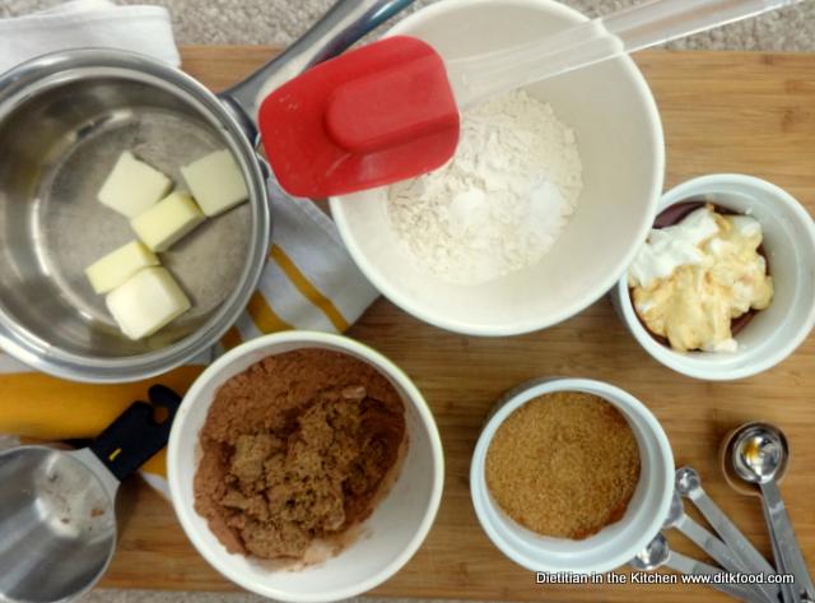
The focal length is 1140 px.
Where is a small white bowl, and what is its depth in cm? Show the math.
Pixel: (613, 534)
Opposite edges: (485, 529), (671, 453)
Size in the image = sqrt((671 - 485)**2 + (529 - 453)**2) = 201 px
Physical size ~ 9.3 cm
Distance = focal length * physical size / size in the image = 1140 * 9.3 / 201 = 52.7 cm
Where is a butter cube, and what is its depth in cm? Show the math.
Pixel: (147, 302)
Opposite edges: (113, 318), (180, 287)
Size in the image = sqrt((180 - 113)**2 + (318 - 287)**2) = 74 px
Physical size ~ 3.4 cm
Distance = focal length * physical size / size in the image = 1140 * 3.4 / 74 = 52.4 cm
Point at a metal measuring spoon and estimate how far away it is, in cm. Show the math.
Pixel: (723, 524)
Opposite edges: (676, 471), (779, 593)
Size in the image = sqrt((779 - 676)**2 + (593 - 471)**2) = 160 px
Physical size ~ 7.8 cm
Distance = focal length * physical size / size in the image = 1140 * 7.8 / 160 = 55.6 cm
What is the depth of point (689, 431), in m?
0.55
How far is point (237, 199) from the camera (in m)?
0.54
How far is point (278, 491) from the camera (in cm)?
50.7
